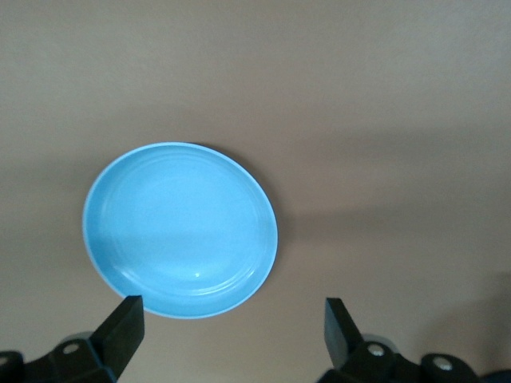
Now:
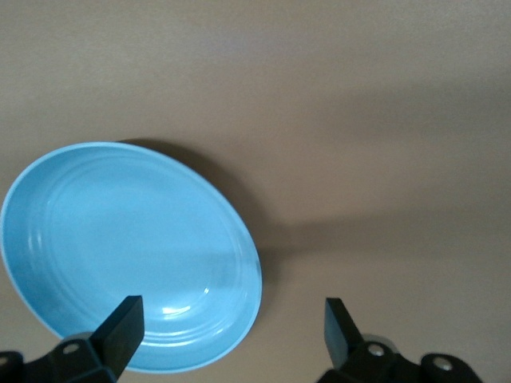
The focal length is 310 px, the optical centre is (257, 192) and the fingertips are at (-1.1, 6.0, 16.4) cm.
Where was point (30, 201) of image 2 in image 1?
[110, 184]
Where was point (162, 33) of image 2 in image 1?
[222, 72]
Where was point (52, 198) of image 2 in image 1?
[125, 182]
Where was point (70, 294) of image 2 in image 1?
[125, 259]
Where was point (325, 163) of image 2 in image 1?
[328, 173]
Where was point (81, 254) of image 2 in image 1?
[138, 226]
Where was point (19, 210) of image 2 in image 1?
[101, 190]
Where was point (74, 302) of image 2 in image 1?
[125, 265]
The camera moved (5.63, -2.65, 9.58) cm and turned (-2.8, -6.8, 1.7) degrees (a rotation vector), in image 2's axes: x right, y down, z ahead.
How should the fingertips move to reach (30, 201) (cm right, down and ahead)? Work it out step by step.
Match in image 1: (110, 184)
Lens distortion: small
Corrected for the turn = (110, 184) rotated by (2.8, 6.8, -1.7) degrees = (152, 173)
Disparity in x = 152 - 30 = 122 px
Pixels from centre = 152 - 257 = -105 px
Depth = (focal length · move right - pixels from centre · move ahead) / disparity = (310 · 5.63 - (-105) · 9.58) / 122 = (1745.3 - (-1005.9)) / 122 = 2751.2 / 122 = 22.6 cm
Right of the camera ≈ -16.8 cm
Down from the camera ≈ 0.6 cm
Offset = (right, down, depth) - fingertips = (-16.8, 0.6, 22.6) - (-1.1, 6.0, 16.4) = (-15.7, -5.4, 6.2) cm
Between the fingers? no
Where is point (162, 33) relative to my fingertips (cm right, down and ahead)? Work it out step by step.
Match in image 1: (222, 72)
Lens distortion: small
Corrected for the turn = (222, 72) rotated by (2.8, 6.8, -1.7) degrees = (255, 56)
Disparity in x = 255 - 162 = 93 px
Pixels from centre = 255 - 257 = -2 px
Depth = (focal length · move right - pixels from centre · move ahead) / disparity = (310 · 5.63 - (-2) · 9.58) / 93 = (1745.3 - (-19.16)) / 93 = 1764.46 / 93 = 19.0 cm
Right of the camera ≈ -5.9 cm
Down from the camera ≈ -9.9 cm
Offset = (right, down, depth) - fingertips = (-5.9, -9.9, 19.0) - (-1.1, 6.0, 16.4) = (-4.8, -15.9, 2.6) cm
Between the fingers? no
